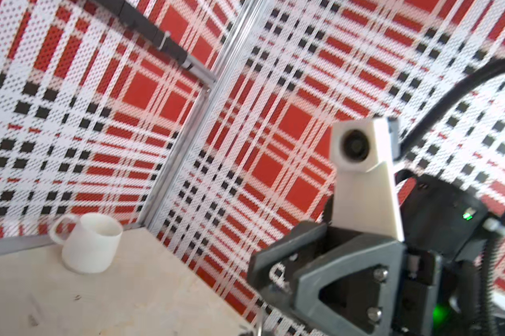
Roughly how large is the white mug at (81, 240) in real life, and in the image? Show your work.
Physical size ~ 14.8 cm
Edges: (49, 230), (115, 251)
Size in the image = sqrt((115 - 49)**2 + (251 - 230)**2) = 69 px
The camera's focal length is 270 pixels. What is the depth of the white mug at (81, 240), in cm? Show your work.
Depth = focal length * physical size / size in the image = 270 * 14.8 / 69 = 57.9 cm
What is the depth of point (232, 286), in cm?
79.8
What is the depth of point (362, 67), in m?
0.659
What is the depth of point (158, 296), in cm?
60.6
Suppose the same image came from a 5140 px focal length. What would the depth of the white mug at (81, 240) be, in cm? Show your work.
Depth = focal length * physical size / size in the image = 5140 * 14.8 / 69 = 1102.5 cm
